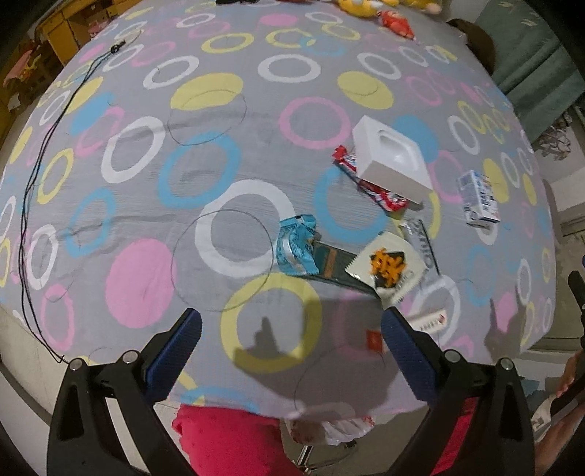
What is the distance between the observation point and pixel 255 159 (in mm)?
249

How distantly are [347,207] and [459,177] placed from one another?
240 millimetres

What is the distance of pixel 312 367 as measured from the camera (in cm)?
21.3

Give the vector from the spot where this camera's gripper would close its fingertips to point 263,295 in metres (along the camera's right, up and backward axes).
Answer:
(-0.027, -0.014, -0.091)

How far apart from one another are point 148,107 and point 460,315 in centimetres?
56.6

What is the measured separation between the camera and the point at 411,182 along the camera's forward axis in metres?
0.219

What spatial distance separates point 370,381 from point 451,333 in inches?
5.59

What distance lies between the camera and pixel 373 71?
322 millimetres

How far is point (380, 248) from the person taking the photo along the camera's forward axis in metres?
0.225

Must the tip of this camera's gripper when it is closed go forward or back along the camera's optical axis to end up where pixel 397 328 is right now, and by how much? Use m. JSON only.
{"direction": "back", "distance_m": 0.038}

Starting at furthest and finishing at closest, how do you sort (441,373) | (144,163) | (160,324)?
(144,163), (160,324), (441,373)

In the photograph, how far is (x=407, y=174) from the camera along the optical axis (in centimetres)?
21.5

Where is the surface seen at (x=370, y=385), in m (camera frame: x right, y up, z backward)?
(0.096, -0.165, -0.219)

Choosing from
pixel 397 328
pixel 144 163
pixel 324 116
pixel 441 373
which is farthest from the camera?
pixel 324 116

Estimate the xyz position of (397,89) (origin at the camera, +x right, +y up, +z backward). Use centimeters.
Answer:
(21.0, 30.6, -32.0)

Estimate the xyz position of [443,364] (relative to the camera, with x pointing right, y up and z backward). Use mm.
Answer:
(58, -45, -61)

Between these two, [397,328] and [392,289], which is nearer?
[397,328]

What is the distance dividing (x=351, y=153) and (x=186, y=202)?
0.702 ft

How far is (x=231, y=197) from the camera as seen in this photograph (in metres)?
0.237

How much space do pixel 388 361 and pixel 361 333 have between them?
0.057m

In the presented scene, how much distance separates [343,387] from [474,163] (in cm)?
46.5

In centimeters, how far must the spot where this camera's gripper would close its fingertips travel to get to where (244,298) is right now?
10.0

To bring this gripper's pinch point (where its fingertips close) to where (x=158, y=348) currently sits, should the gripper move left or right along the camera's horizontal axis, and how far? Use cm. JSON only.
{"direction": "left", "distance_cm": 5.5}

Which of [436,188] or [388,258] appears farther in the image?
[436,188]

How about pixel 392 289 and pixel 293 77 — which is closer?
pixel 392 289

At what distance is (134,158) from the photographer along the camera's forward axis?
230mm

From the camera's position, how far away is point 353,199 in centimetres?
25.6
